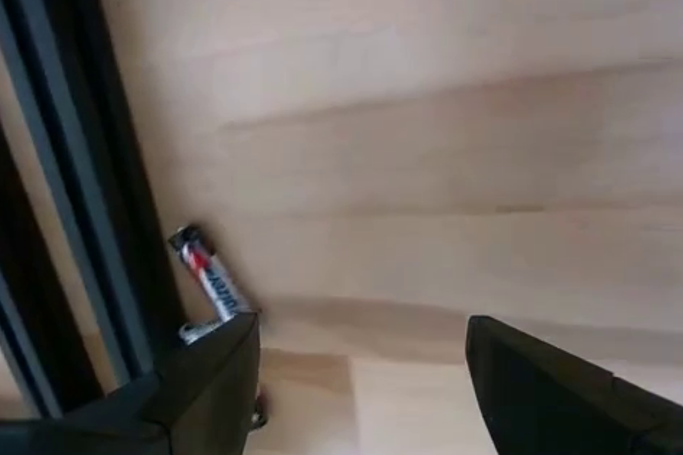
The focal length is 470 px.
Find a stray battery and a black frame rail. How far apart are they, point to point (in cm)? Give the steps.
Stray battery: at (208, 283), depth ≈ 15.3 cm
Black frame rail: at (72, 178), depth ≈ 14.0 cm
Difference across the image ≈ 5.0 cm
Depth difference = 15.3 − 14.0 = 1.3 cm
Distance = √(difference across the image² + depth difference²) = √(5.0² + 1.3²) = 5.2 cm
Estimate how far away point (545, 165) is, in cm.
11.1
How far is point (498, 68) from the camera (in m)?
0.106
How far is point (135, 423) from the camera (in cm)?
5.9
